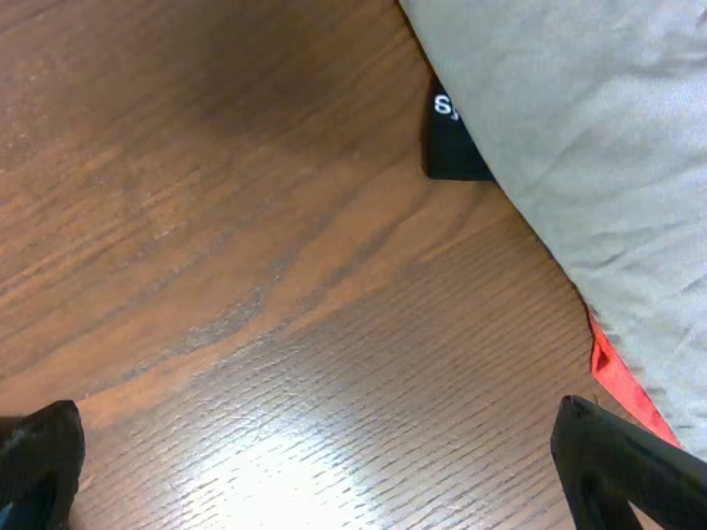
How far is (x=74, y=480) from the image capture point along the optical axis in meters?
0.091

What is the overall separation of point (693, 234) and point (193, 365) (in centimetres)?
23.6

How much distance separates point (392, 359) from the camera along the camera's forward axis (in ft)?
0.771

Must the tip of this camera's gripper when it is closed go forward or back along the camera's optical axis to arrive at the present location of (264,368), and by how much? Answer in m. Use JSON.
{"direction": "forward", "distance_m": 0.133}

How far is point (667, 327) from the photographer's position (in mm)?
232

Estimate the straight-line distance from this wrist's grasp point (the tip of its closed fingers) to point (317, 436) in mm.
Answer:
145

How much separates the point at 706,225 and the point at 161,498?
0.920ft

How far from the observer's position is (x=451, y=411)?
9.40 inches

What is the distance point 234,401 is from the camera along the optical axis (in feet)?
0.742

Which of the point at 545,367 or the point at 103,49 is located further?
the point at 545,367

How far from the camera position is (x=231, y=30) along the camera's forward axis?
22.3cm

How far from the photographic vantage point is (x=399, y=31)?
232 millimetres

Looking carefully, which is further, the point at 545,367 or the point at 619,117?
the point at 545,367

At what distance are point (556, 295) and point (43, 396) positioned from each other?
254 mm

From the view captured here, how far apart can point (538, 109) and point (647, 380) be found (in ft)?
0.454

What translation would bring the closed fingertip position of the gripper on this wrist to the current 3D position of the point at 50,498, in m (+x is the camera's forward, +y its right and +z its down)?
(-0.012, -0.047, 0.008)

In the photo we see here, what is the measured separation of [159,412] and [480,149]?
19.6 centimetres

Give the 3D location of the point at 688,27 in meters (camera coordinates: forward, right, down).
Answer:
(0.216, 0.143, -0.102)

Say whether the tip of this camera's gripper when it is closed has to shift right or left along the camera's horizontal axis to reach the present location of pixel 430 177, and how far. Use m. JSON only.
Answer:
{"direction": "right", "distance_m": 0.045}

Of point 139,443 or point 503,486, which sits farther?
point 503,486

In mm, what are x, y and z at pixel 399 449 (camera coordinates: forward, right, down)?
(236, 22, 90)

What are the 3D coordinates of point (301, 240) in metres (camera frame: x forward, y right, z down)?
(0.229, -0.025, -0.012)

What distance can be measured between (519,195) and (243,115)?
13.4 cm

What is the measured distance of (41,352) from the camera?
8.47 inches

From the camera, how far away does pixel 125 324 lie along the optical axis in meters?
0.219
